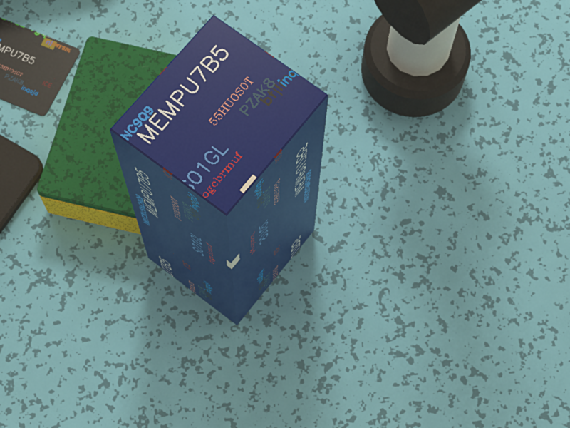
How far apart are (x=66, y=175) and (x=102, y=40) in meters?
0.095

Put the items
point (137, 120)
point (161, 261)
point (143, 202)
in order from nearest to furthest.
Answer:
1. point (137, 120)
2. point (143, 202)
3. point (161, 261)

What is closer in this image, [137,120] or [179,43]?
[137,120]

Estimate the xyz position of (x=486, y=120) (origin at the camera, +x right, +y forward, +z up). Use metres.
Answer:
(0.133, 0.798, 0.062)

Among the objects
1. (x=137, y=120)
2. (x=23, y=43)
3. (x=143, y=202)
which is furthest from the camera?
(x=23, y=43)

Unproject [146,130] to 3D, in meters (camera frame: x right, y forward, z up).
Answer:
(-0.066, 0.576, 0.040)

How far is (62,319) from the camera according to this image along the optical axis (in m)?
0.748

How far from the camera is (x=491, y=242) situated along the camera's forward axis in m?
0.768

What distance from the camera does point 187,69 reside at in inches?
23.12

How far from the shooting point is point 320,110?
0.590 metres

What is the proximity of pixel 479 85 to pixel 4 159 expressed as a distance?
31.5 centimetres

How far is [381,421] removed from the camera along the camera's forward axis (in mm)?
728

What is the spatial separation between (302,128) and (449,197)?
223 millimetres

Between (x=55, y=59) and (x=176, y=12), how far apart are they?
0.088 metres

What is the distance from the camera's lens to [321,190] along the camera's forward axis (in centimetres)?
77.9

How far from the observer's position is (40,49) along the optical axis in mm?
811

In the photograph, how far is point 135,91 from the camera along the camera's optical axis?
76.1 centimetres

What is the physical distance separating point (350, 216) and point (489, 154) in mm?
101

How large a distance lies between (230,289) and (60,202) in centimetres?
13.5

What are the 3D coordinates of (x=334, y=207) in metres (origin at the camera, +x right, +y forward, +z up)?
(0.032, 0.775, 0.004)

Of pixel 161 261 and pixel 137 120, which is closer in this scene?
pixel 137 120

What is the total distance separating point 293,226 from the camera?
27.85 inches

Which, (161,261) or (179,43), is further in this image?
(179,43)
